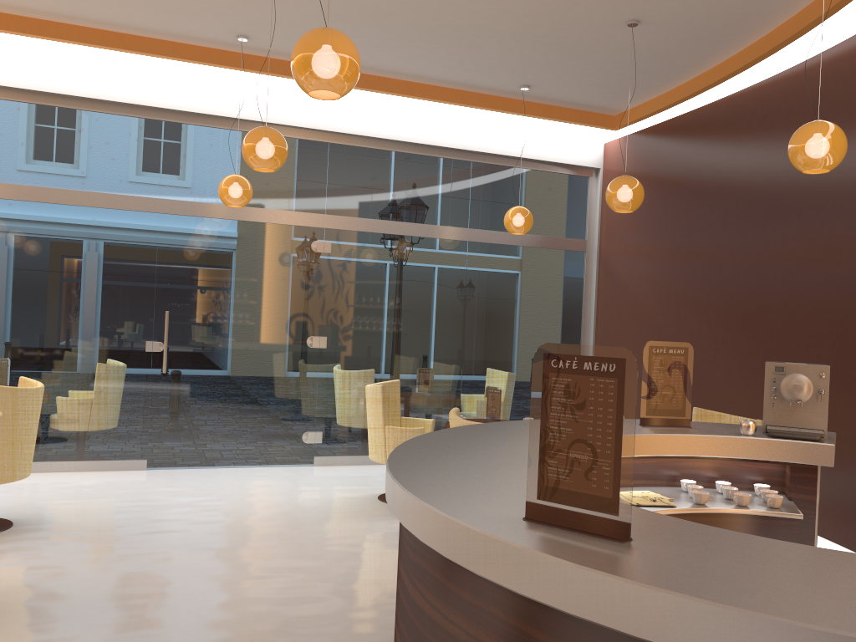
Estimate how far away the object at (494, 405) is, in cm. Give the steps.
Endpoints: (494, 386), (493, 420)
Physical size ≈ 29.8 cm
Size in the image = √((494 - 493)² + (420 - 386)²) = 34 px
Focal length ≈ 740 px
Distance = focal length · physical size / size in the image = 740 · 29.8 / 34 = 648.6 cm
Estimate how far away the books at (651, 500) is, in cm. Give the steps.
Endpoints: (632, 498), (673, 499)
Physical size ≈ 18.1 cm
Size in the image = √((673 - 632)² + (499 - 498)²) = 41 px
Distance = focal length · physical size / size in the image = 740 · 18.1 / 41 = 326.7 cm
